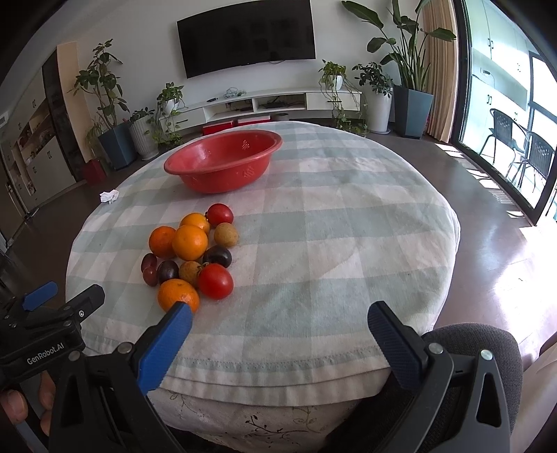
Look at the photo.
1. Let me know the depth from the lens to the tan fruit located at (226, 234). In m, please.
Roughly 0.222 m
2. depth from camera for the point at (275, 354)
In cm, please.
Roughly 14.6 cm
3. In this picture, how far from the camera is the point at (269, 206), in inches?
Roughly 11.1 in
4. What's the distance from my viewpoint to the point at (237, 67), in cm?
Roughly 163.9 cm
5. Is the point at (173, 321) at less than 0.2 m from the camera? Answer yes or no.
Yes
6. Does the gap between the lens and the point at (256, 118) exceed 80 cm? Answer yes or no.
Yes
